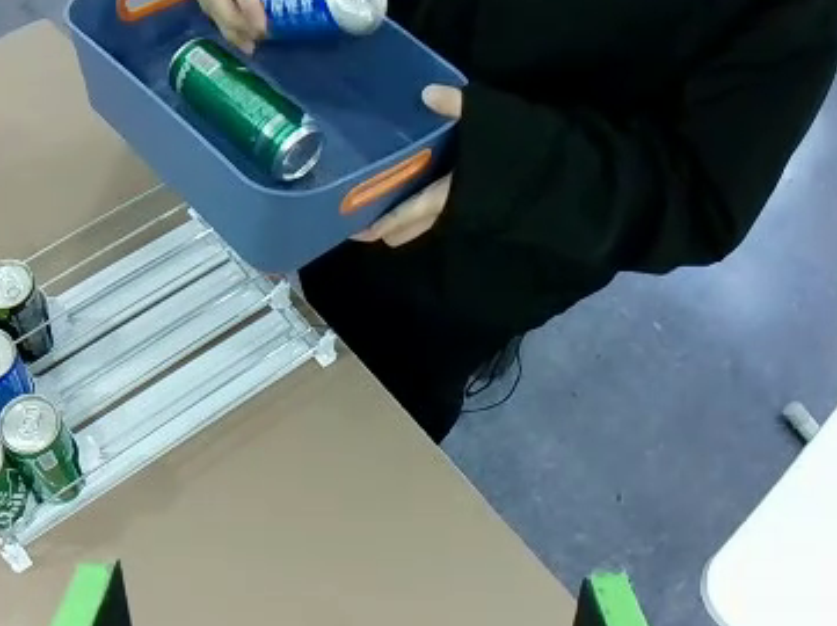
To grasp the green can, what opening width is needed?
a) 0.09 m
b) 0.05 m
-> b)
